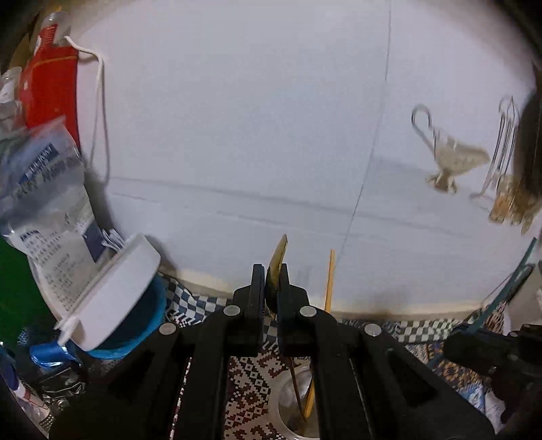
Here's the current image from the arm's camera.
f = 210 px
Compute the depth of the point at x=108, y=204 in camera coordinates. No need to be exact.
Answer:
Estimated at 274 millimeters.
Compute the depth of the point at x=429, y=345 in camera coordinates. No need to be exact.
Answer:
Estimated at 244 millimeters.
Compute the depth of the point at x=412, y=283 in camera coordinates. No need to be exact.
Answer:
Estimated at 252 millimeters.
